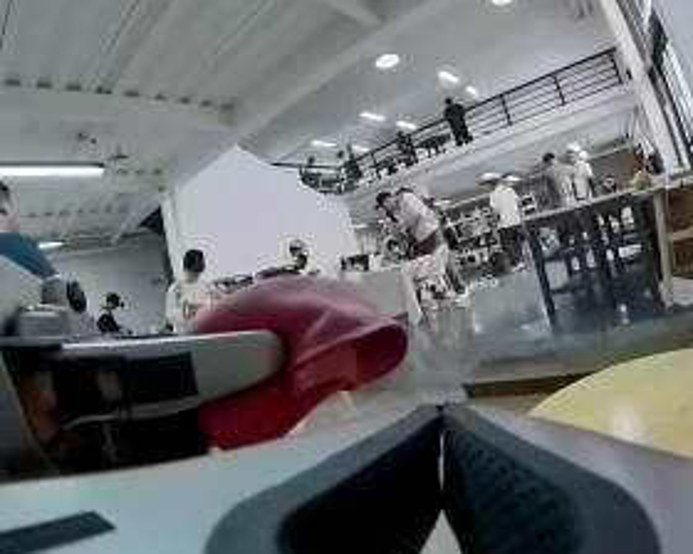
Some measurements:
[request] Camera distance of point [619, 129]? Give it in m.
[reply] About 4.35m
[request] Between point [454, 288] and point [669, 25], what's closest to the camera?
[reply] Point [669, 25]
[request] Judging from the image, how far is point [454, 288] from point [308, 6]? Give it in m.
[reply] About 3.35m
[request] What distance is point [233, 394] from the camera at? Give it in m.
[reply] About 0.19m
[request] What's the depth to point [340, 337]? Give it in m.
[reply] About 0.21m
